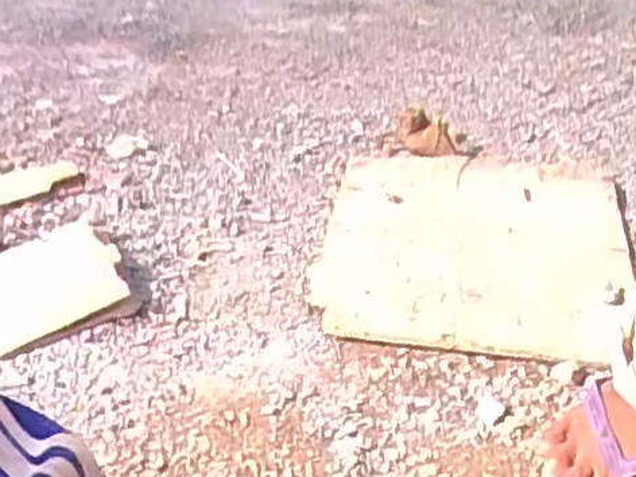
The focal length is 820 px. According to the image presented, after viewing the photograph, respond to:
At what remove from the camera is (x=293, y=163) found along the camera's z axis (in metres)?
1.212

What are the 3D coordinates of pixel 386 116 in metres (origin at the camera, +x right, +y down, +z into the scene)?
(0.117, -0.209, 1.401)

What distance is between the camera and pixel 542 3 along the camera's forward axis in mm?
2050

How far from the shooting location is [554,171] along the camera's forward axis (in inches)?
46.50

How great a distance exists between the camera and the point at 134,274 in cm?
94.3

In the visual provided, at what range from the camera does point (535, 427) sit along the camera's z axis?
2.456 feet

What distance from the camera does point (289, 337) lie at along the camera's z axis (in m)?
0.860

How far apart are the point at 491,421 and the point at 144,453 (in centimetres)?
31.7

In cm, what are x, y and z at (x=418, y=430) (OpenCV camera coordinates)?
(9.3, 17.7, 75.3)

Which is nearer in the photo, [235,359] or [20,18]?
[235,359]

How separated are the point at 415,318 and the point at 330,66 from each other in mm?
956

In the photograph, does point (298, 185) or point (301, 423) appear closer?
point (301, 423)

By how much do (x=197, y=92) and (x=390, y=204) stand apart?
1.540ft

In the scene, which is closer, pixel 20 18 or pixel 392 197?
pixel 392 197

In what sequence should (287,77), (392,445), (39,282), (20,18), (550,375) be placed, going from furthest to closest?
1. (287,77)
2. (20,18)
3. (39,282)
4. (550,375)
5. (392,445)

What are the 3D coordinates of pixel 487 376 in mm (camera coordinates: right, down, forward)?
(169, 138, 813)

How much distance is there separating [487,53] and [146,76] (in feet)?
2.508

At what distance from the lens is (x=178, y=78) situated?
136.2cm

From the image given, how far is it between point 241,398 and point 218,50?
90.1 cm

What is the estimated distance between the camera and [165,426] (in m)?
0.745

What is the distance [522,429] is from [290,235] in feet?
1.339

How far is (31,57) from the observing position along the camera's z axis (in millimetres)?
1208

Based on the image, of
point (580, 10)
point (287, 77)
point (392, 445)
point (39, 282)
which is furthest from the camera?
point (580, 10)
